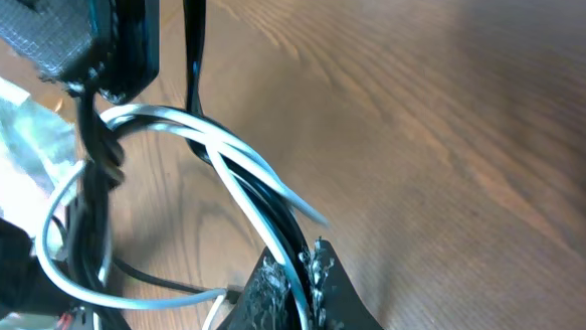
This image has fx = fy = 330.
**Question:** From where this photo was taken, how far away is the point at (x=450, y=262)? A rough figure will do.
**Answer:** ~23 centimetres.

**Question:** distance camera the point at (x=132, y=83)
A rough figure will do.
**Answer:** ~8 centimetres.

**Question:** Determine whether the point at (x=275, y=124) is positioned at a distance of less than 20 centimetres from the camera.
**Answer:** No.

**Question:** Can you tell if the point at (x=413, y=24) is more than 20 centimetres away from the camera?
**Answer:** Yes.

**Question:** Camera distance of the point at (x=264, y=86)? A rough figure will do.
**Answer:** ~45 centimetres.

